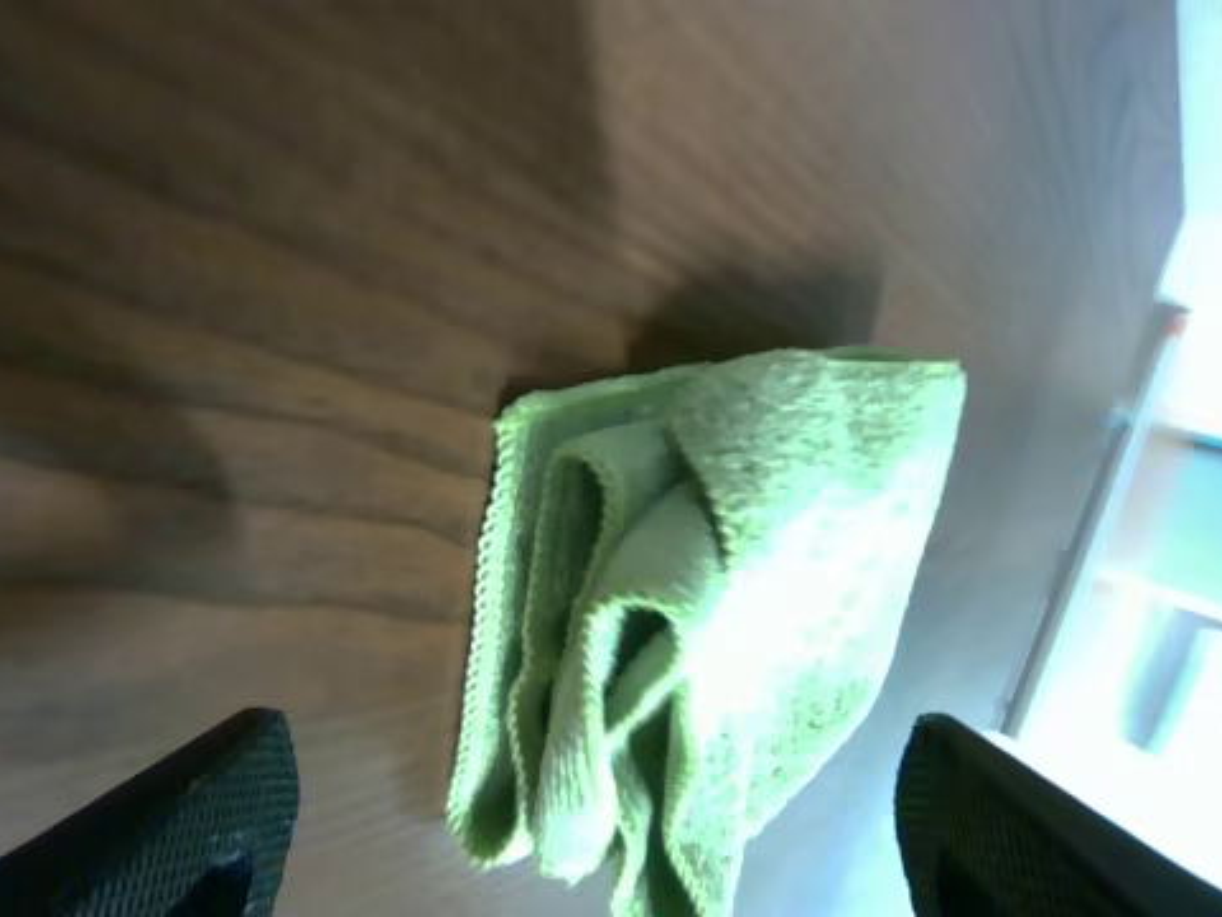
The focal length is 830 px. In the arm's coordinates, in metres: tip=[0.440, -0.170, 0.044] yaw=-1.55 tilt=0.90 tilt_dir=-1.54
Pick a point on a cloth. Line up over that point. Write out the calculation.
Cloth: at (716, 492)
Where the gripper would land: (307, 582)
Gap right in the image ≈ 0.055 m
Gap up in the image ≈ 0.006 m
Image right, in the arm's axes = (cos(yaw), sin(yaw)) = (cos(-1.55), sin(-1.55)) = (0.021, -1.000)
Image up, in the arm's axes = (-sin(yaw), cos(yaw)) = (1.000, 0.021)
Move = gap right · image right + gap up · image up = 0.055 · (0.021, -1.000) + 0.006 · (1.000, 0.021) = (0.007, -0.055) m
Goal = tip + move = (0.440, -0.170) + (0.007, -0.055) = (0.447, -0.225) m
Length of the move = √(0.007² + (-0.055)²) = 0.055 m
Already lined up (within 0.02 m)? 0.055 ≥ 0.02, so no
